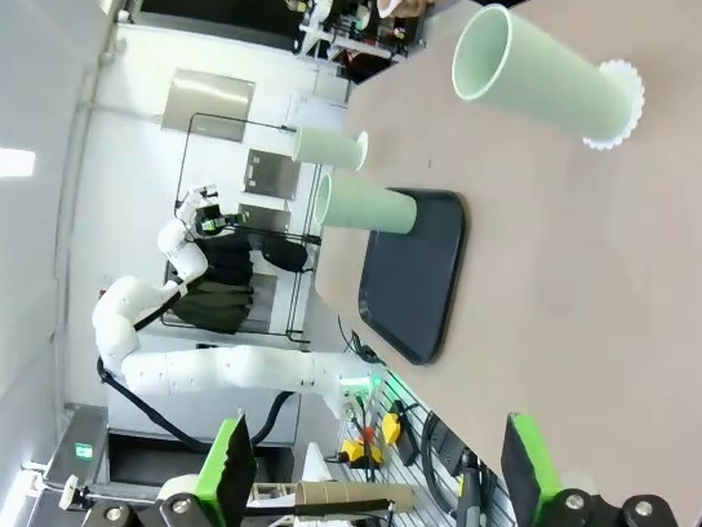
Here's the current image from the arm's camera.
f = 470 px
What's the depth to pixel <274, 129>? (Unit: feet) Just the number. 14.7
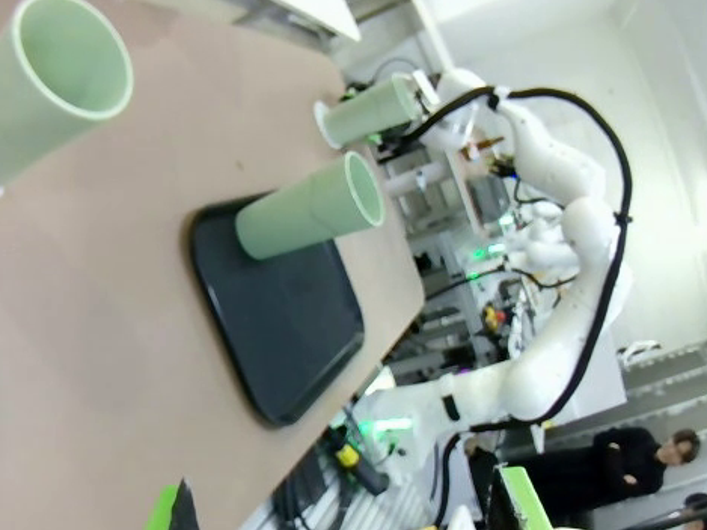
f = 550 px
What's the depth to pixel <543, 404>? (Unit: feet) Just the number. 3.2
